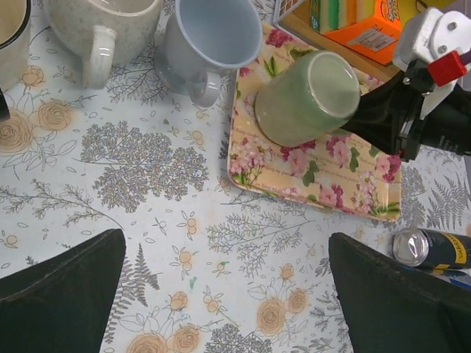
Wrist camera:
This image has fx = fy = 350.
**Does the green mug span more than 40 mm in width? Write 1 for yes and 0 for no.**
1

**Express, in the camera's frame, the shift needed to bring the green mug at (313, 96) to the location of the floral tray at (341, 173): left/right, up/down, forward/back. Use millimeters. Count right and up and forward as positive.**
[71, -67, 138]

